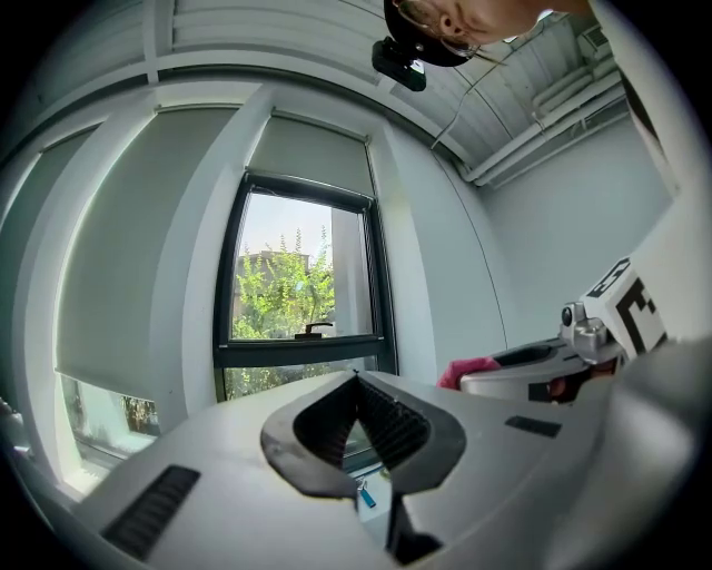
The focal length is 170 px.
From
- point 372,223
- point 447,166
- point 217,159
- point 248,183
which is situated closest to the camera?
point 217,159

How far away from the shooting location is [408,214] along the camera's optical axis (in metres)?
0.74

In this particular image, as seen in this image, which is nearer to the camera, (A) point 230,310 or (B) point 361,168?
(A) point 230,310

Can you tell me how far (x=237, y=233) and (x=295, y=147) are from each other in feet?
2.08

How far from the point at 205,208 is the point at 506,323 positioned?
1.62 metres

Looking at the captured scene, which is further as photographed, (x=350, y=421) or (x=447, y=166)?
(x=447, y=166)

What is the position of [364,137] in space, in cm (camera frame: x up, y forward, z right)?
(112.6, 101.9, 9.1)

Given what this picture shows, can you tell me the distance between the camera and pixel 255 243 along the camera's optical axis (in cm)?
72.9

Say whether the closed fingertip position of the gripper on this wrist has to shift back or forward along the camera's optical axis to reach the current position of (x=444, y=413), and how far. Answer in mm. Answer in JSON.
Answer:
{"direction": "back", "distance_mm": 58}

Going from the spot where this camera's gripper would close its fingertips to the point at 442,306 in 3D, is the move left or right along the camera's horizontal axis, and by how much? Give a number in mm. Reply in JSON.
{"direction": "right", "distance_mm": 359}

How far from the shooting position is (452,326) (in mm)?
634

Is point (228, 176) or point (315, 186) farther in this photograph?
point (315, 186)

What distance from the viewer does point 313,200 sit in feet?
2.73

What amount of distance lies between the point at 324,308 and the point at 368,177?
857mm

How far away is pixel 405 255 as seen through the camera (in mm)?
757

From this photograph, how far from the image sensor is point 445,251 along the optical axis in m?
0.75

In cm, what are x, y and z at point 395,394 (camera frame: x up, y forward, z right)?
(-5.3, 7.2, 2.1)

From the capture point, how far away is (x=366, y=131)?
99.2 centimetres

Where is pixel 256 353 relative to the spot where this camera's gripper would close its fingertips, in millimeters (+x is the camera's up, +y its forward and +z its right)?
(-196, 444, -365)

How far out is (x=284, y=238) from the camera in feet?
2.64

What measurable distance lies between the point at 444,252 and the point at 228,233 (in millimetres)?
967

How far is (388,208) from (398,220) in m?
0.14

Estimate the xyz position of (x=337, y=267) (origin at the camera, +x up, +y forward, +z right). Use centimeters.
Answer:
(10.3, 90.8, -8.0)

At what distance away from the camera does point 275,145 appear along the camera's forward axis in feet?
2.39

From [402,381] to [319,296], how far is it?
0.76 meters

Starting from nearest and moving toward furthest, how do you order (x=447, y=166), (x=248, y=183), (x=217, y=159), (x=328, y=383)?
(x=328, y=383)
(x=217, y=159)
(x=248, y=183)
(x=447, y=166)

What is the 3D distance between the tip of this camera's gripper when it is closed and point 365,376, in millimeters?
14
